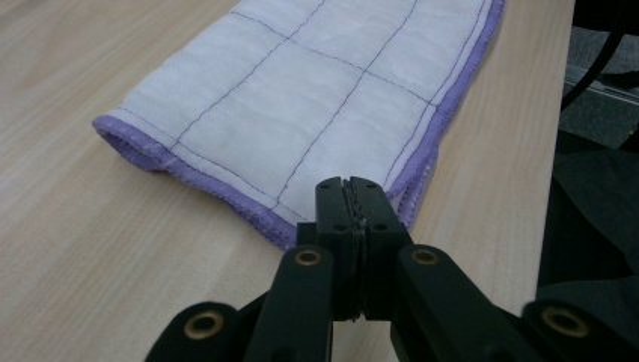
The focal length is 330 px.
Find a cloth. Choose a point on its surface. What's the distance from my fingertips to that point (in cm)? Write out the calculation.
Where the fingertips would meet: pixel (347, 202), depth ≈ 11.4 cm
Cloth: pixel (309, 94), depth ≈ 16.3 cm
Ahead = object depth − fingertip depth = 16.3 − 11.4 = 4.9 cm
Right of the fingertips ≈ -1.5 cm
Down from the fingertips ≈ -5.1 cm
Straight-line distance = √(ahead² + right² + down²) = √(4.9² + (-1.5)² + (-5.1)²) = 7.2 cm
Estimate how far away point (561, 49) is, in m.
0.194
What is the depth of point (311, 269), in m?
0.067
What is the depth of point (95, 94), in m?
0.156
